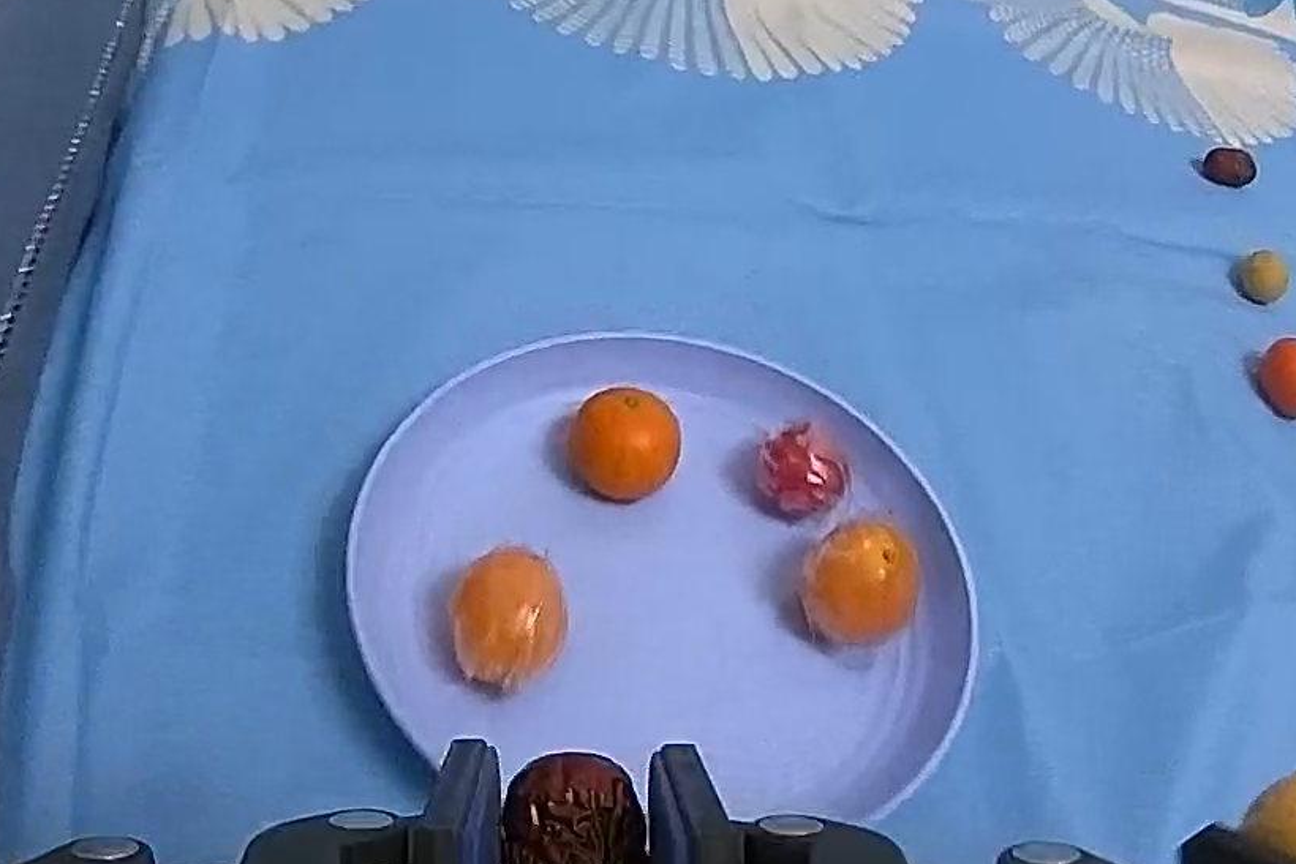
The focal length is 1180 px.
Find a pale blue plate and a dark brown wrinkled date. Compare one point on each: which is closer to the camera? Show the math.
Pale blue plate: at (689, 645), depth ≈ 36.9 cm
Dark brown wrinkled date: at (576, 837), depth ≈ 12.8 cm
Comparison: 12.8 < 36.9
Closer: dark brown wrinkled date
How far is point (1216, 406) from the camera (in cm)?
47.3
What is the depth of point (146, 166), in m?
0.468
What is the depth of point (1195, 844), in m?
0.187
